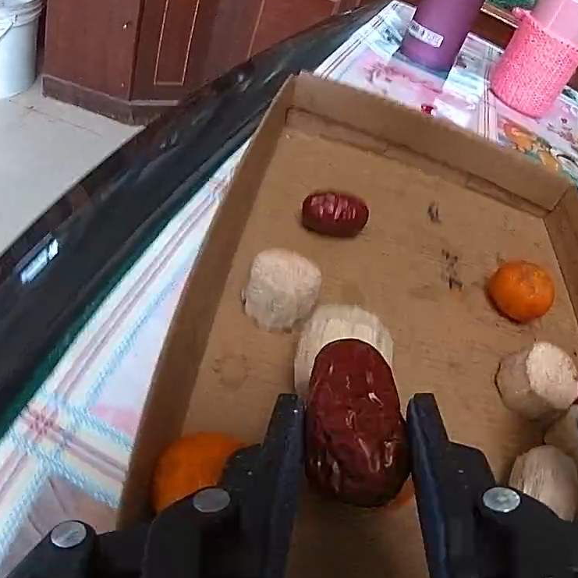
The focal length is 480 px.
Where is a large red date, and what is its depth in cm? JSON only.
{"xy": [356, 452], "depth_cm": 9.9}
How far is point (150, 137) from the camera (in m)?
0.25
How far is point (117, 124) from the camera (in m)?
1.41
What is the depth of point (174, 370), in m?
0.13
